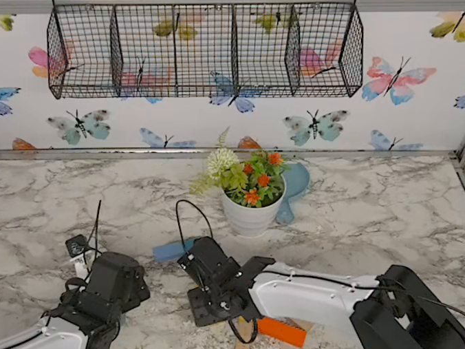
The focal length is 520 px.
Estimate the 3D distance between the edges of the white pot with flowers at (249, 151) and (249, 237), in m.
0.20
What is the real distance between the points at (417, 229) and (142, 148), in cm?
65.7
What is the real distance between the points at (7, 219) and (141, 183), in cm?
30.1
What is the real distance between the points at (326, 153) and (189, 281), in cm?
50.2
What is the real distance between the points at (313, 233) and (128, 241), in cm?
38.9
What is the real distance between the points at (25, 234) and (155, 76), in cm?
43.8
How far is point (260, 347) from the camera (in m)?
0.94
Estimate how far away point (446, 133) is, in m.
1.24
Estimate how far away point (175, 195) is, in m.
1.17
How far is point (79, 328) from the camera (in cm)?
64.7
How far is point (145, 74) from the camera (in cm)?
113.1
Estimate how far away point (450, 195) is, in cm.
116.8
